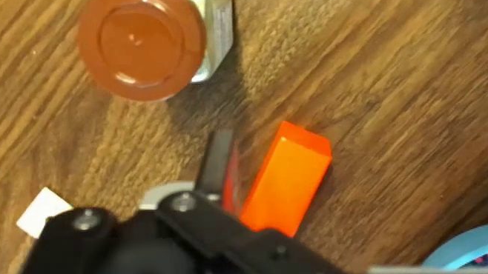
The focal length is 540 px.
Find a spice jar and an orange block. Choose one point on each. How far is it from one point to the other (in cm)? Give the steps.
Spice jar: at (154, 27), depth ≈ 18.9 cm
Orange block: at (296, 162), depth ≈ 27.9 cm
Offset across the image ≈ 7.8 cm
Depth offset = 27.9 - 18.9 = 9.0 cm
Total distance = sqrt(offset across the image^2 + depth offset^2) = sqrt(7.8^2 + 9.0^2) = 11.9 cm
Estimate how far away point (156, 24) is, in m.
0.19
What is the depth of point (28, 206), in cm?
32.4
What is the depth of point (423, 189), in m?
0.32
